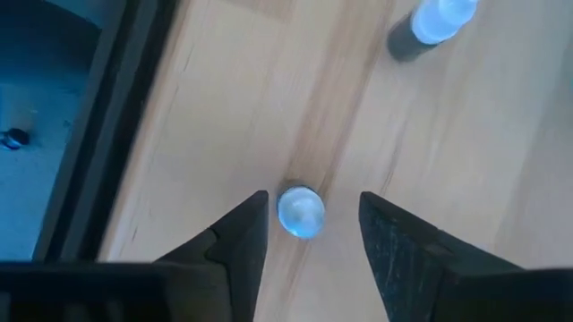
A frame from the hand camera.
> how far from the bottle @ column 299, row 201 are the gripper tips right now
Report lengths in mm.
6 millimetres
